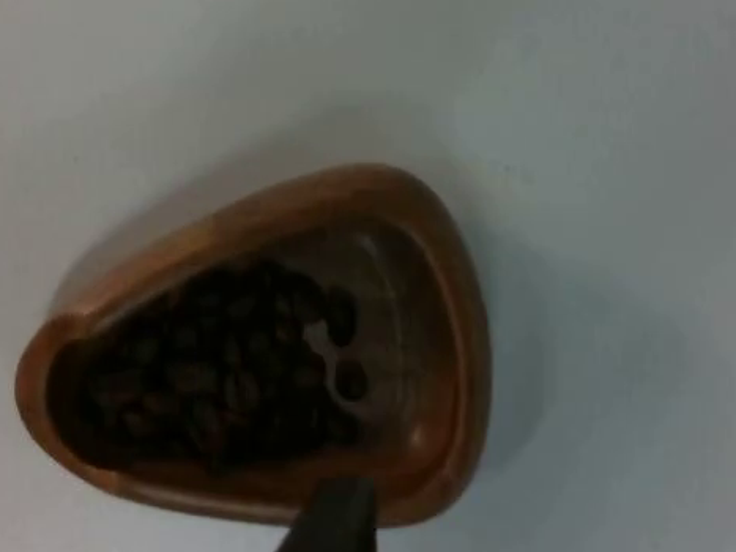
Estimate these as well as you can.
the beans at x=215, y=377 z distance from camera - 20.4 centimetres
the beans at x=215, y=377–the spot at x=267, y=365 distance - 1.1 centimetres
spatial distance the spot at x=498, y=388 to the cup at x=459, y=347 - 2.8 centimetres
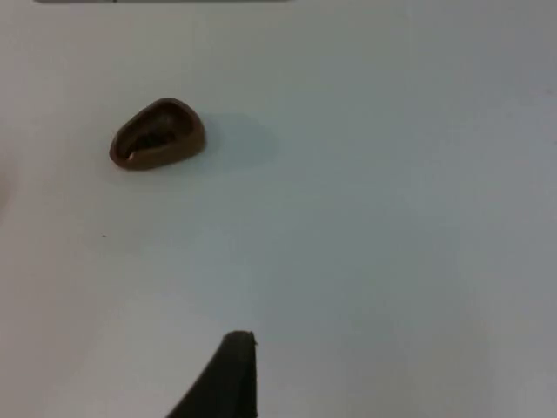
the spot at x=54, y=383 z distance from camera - 40.2 centimetres
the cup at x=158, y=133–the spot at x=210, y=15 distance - 24.1 centimetres
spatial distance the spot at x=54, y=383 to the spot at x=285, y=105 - 34.7 centimetres
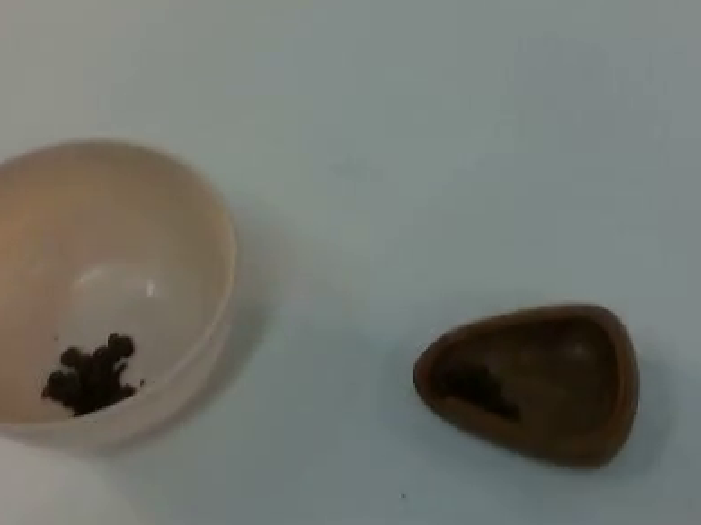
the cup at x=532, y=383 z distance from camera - 47.8 centimetres
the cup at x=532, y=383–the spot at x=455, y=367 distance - 3.5 centimetres
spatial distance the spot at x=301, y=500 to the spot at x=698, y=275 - 21.2 centimetres
